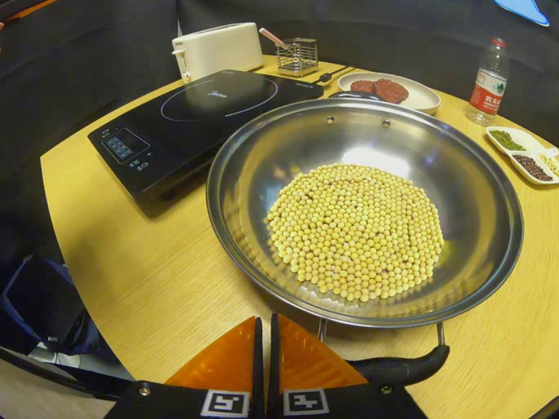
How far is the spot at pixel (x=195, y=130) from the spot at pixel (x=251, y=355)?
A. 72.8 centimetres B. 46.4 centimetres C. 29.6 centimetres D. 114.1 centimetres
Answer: C. 29.6 centimetres
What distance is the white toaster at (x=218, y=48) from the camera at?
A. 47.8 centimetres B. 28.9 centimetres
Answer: A. 47.8 centimetres
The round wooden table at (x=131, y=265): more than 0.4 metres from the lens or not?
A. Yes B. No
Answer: B. No
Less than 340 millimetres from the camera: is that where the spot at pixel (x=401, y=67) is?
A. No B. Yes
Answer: A. No
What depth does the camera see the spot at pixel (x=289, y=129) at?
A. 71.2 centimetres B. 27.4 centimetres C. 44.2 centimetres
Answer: B. 27.4 centimetres
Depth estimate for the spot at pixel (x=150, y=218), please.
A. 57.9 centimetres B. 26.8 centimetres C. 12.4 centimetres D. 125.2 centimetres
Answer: B. 26.8 centimetres
